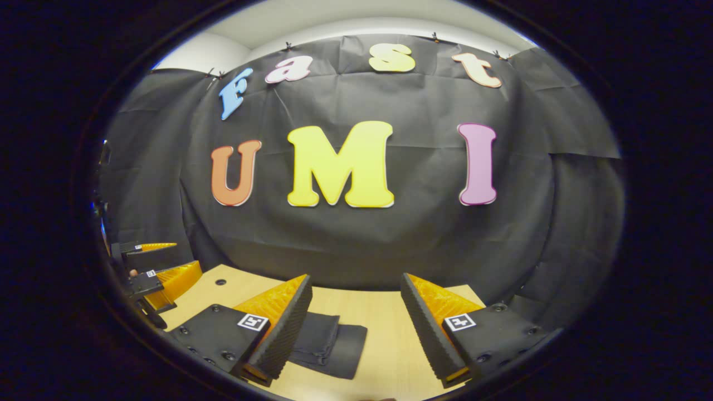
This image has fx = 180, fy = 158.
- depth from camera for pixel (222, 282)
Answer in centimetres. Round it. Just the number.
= 51
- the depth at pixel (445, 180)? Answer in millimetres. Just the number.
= 511
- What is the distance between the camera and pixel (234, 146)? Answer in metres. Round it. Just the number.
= 0.61
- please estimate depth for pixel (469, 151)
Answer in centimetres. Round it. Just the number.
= 48
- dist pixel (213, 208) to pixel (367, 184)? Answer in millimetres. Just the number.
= 717
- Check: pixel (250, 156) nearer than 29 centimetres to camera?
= no
